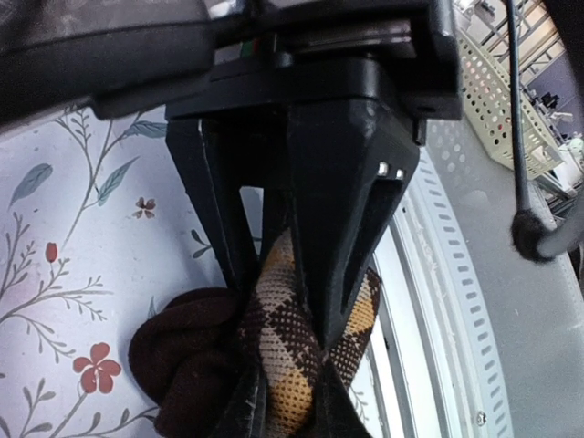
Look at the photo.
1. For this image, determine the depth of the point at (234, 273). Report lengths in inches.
3.9
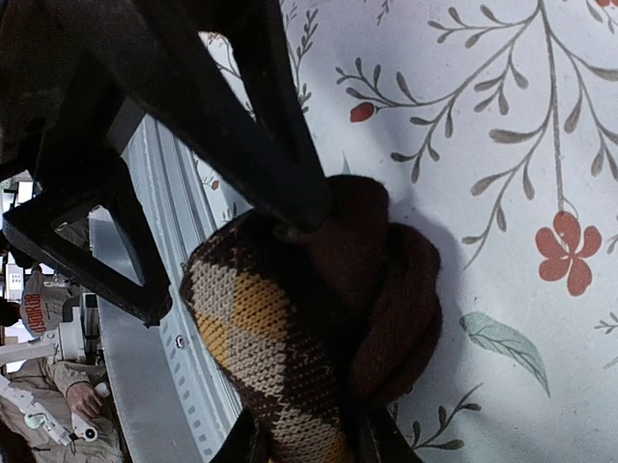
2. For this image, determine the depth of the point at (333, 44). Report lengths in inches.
4.7
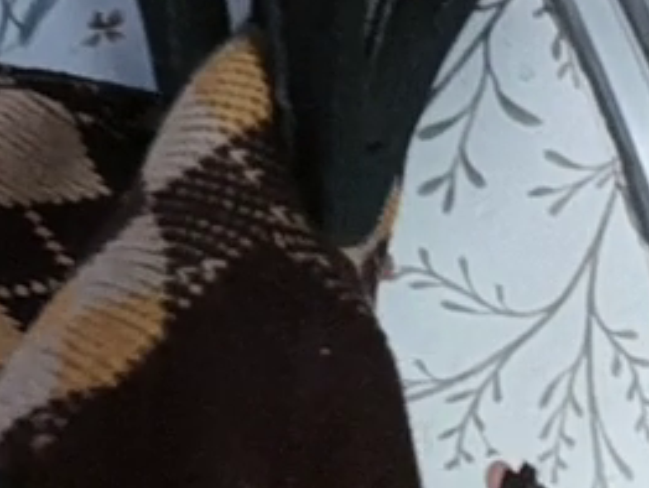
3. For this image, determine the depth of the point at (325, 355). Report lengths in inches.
3.9
